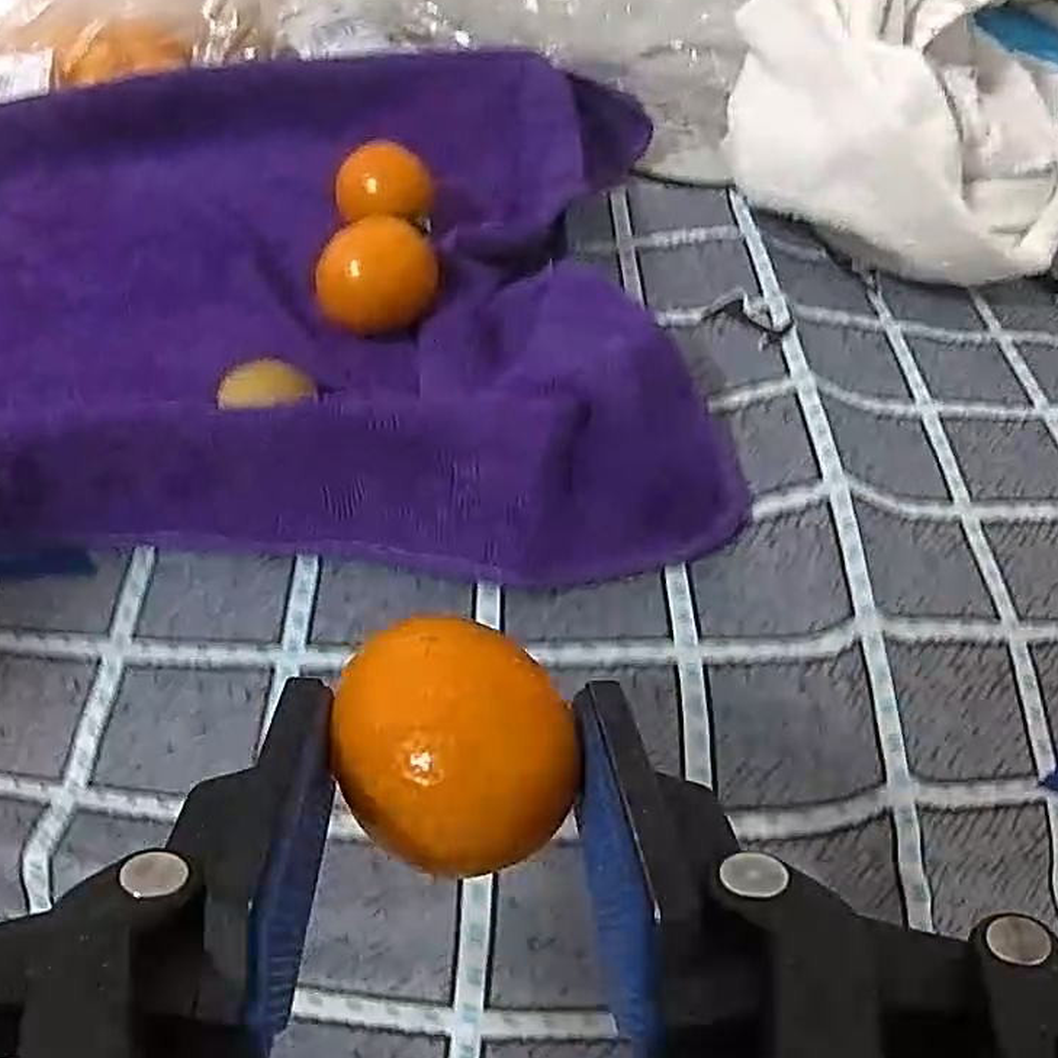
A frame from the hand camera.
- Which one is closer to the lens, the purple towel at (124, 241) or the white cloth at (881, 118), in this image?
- The white cloth
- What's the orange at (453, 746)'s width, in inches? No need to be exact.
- Roughly 1 inch
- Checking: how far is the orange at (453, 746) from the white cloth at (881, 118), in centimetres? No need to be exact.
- Roughly 24 centimetres
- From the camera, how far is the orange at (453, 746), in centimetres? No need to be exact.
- Roughly 10 centimetres
